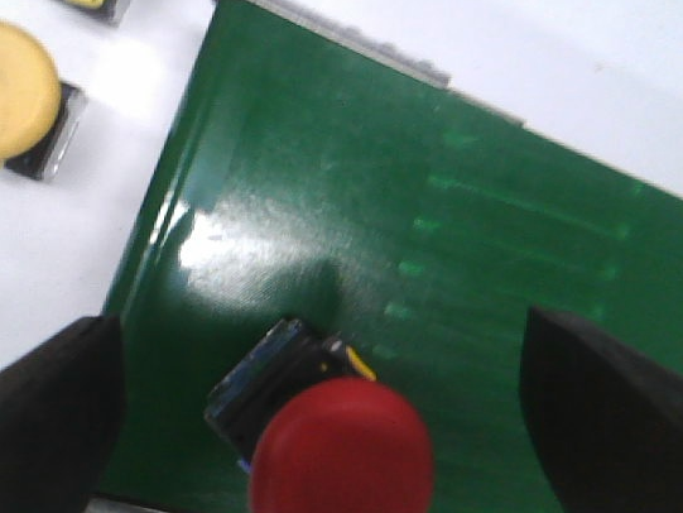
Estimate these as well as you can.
camera range to the spot at (80, 474) (centimeters): 9.2
depth reading for the spot at (168, 80) (centimeters): 24.5
less depth (the spot at (362, 507) vs the spot at (346, 300)): spot at (362, 507)
distance to the spot at (213, 187) minus distance to the spot at (316, 397) (centimeters): 6.8
